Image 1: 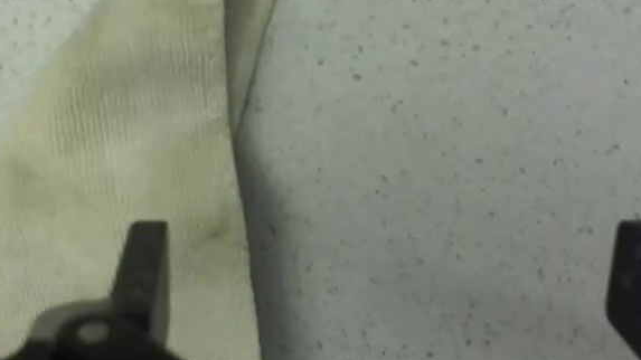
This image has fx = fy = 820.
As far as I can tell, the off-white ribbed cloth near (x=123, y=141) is 0.27 m from the camera.
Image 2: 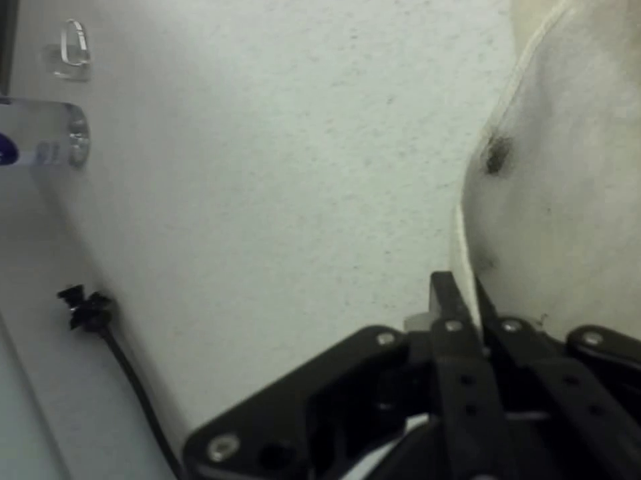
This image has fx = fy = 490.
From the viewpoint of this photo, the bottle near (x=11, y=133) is 0.55 m away.
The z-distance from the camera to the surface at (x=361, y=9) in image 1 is 0.27 m.
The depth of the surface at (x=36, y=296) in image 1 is 0.29 m.
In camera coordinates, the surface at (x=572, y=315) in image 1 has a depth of 0.31 m.
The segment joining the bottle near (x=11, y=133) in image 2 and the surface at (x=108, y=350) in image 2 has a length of 0.26 m.
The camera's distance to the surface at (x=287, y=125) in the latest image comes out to 0.37 m.
